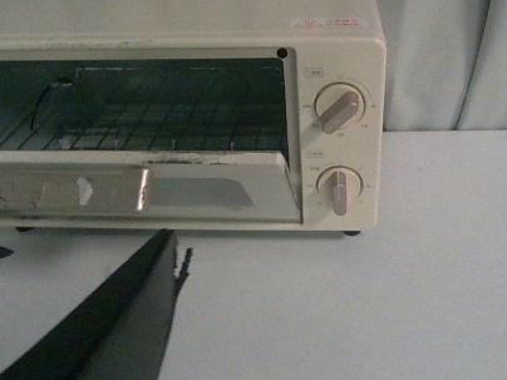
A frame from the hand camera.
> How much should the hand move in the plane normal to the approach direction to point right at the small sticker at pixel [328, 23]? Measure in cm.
right: 0.9 centimeters, down: 4.5 centimeters
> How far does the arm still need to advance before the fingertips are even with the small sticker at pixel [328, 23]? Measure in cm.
around 25.9 centimeters
